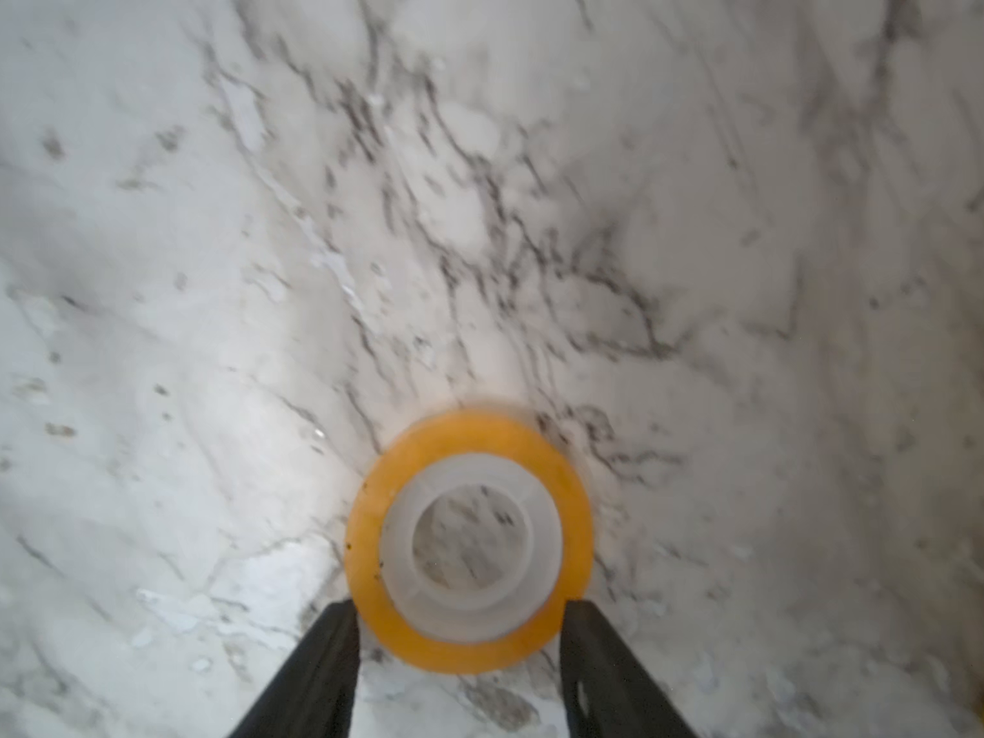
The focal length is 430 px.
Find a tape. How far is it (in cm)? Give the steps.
Location: (461, 636)
Edge pixels: (396, 656), (539, 435)
Span in pixels = sqrt((539 - 396)^2 + (656 - 435)^2) = 263 px
Actual span: about 5.7 cm
Depth = focal length * actual span / span in pixels = 430 * 5.7 / 263 = 9.3 cm
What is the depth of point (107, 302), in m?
0.091
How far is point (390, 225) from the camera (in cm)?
9.1
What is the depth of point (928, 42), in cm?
9.0
